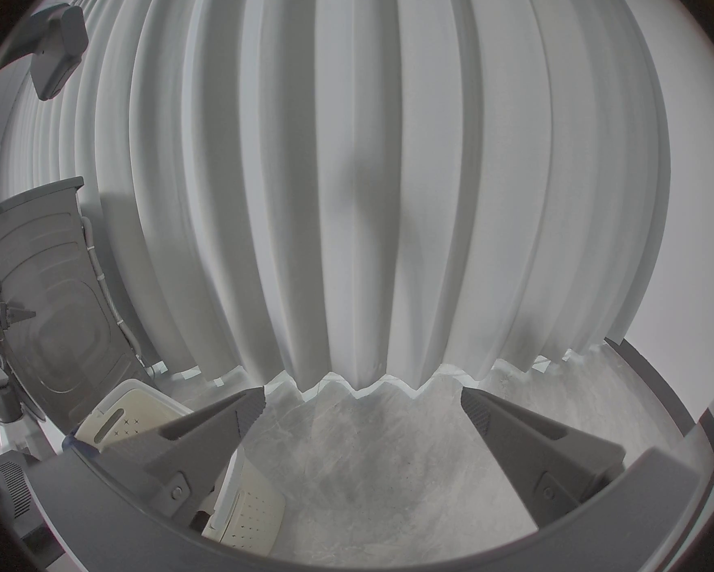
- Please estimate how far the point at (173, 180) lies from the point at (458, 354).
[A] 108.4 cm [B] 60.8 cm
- [A]
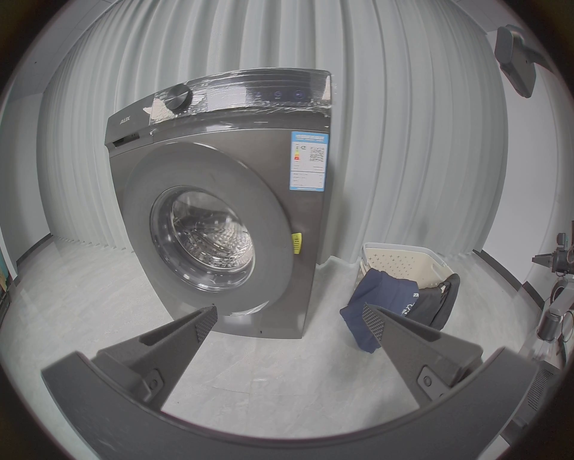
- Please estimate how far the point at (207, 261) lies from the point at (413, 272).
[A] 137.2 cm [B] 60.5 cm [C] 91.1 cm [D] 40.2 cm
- [C]
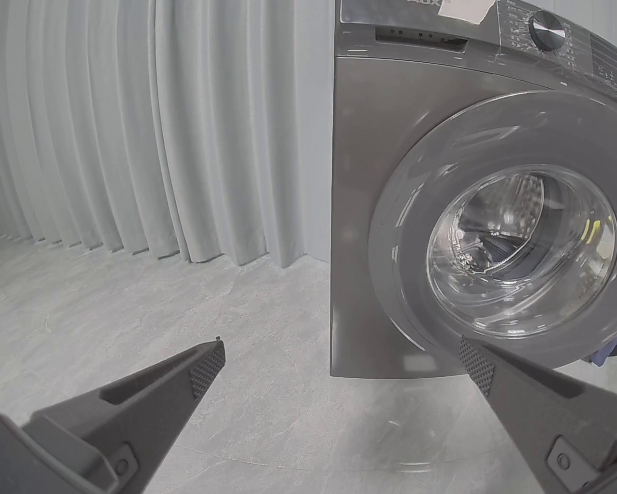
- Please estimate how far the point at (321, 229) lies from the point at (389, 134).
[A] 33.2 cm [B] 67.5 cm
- [B]
